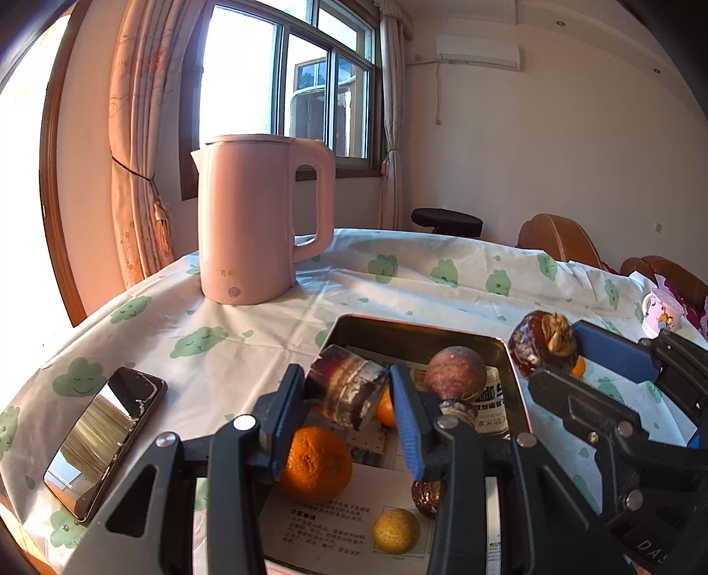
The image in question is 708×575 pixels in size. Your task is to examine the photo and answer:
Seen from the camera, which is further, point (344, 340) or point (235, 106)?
point (235, 106)

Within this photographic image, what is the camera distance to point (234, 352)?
0.249 m

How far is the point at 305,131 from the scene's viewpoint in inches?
56.38

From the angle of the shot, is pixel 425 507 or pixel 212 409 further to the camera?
pixel 212 409

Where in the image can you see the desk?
[248,349]

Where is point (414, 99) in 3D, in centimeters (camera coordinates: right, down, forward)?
(65.0, -192.7, 197.7)

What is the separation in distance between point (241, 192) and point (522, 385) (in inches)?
14.20

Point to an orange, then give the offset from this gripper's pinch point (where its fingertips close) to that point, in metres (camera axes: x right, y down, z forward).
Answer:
[315,465], offset (-0.015, 0.045, -0.015)

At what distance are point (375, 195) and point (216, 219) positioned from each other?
213.2 cm

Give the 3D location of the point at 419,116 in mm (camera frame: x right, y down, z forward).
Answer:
(692, -1750, 2044)

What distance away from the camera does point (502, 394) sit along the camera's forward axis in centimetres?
18.1

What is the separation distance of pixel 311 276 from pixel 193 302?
178mm

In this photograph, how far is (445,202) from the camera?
2.306 m

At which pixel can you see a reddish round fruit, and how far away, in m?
(456, 372), 0.177 m

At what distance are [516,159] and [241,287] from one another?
2.527 m

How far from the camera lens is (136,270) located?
25.94 inches

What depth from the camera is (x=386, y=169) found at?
2119 millimetres

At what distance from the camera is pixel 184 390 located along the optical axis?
197 mm

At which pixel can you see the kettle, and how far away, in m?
(260, 216), 0.301 m

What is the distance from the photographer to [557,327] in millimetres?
90

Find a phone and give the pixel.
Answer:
[104, 447]

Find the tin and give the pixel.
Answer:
[509, 349]

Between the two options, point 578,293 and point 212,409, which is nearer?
point 212,409
